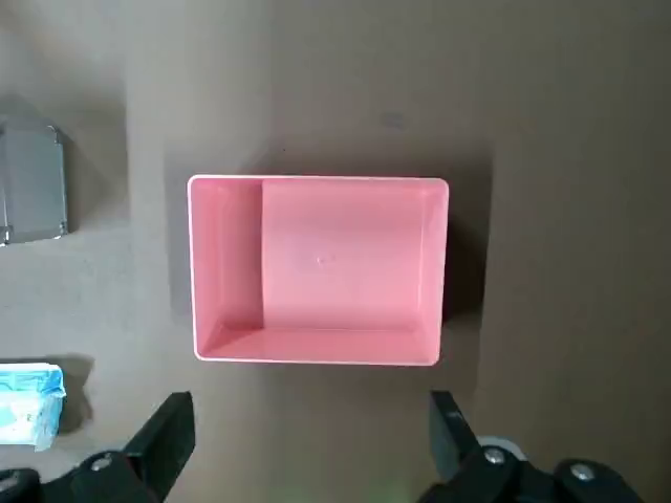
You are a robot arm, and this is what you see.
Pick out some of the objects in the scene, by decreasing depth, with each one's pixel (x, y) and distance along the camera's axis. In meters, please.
1. blue tissue packet: [31, 395]; 0.630 m
2. pink plastic bin: [287, 268]; 0.608 m

